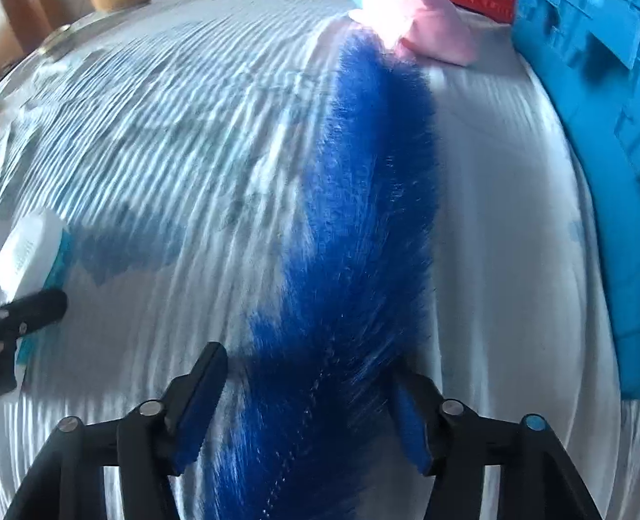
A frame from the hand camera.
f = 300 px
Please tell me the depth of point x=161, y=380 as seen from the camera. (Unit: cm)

around 10.9 centimeters

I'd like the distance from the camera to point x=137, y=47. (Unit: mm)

around 239 millimeters

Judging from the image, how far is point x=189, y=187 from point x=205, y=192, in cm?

around 1.1 centimeters

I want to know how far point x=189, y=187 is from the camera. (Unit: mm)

around 150 millimeters

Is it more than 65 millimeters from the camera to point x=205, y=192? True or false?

true

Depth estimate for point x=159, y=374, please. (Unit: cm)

around 11.0 centimeters

